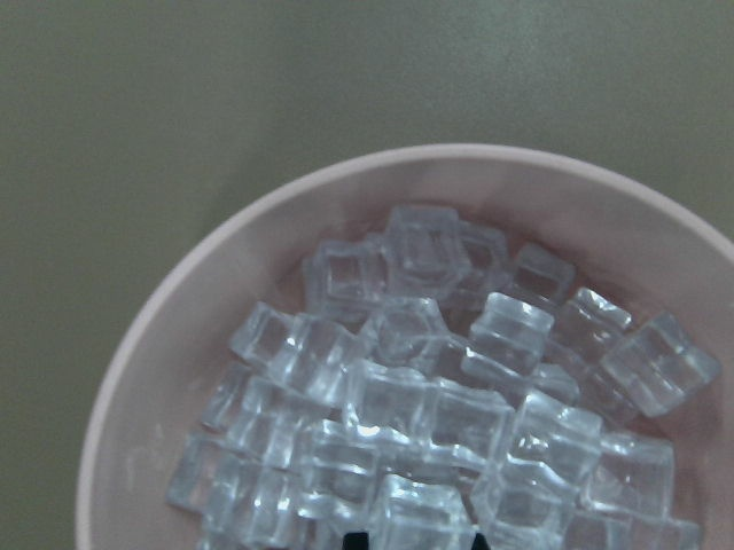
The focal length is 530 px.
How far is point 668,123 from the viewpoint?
0.735 ft

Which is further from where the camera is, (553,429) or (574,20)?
(574,20)

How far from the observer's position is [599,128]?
0.740ft

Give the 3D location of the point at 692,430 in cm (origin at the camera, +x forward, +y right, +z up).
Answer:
(17.7, 10.8, -5.2)

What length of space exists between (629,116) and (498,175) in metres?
0.119

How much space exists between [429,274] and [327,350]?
41mm

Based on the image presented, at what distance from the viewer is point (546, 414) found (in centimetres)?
16.8

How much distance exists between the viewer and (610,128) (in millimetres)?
225

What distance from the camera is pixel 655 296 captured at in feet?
0.532

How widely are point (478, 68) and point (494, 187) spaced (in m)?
0.102

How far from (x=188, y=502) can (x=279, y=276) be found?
0.081m

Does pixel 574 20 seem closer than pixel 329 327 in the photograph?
No

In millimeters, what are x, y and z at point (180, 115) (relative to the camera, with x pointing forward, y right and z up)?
(237, -84, 71)

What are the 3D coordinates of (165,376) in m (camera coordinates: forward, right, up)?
(0.159, -0.061, -0.031)

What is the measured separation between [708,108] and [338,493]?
214 mm

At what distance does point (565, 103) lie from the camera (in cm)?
22.6

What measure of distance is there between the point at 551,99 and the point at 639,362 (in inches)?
4.66

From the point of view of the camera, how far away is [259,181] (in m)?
0.235

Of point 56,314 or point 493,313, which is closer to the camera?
point 493,313

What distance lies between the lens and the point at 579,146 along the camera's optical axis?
0.741 ft

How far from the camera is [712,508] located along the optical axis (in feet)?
0.564
